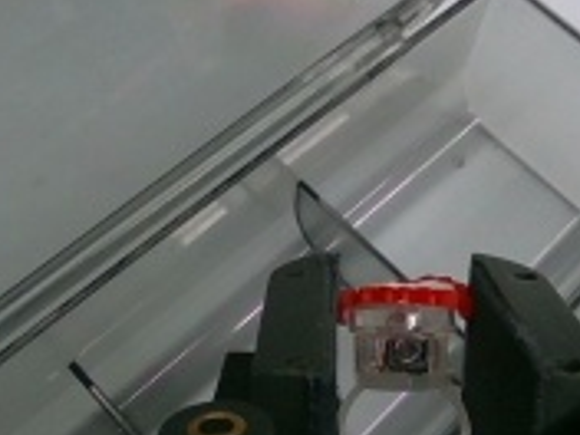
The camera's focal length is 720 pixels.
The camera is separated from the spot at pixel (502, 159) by 18.7 cm.
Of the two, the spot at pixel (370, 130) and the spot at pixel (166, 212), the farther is the spot at pixel (370, 130).
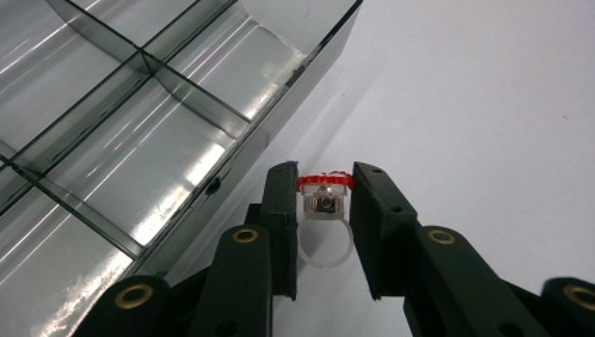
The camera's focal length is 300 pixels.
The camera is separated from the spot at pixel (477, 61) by 17.1 cm.
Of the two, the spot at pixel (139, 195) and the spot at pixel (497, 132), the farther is the spot at pixel (497, 132).
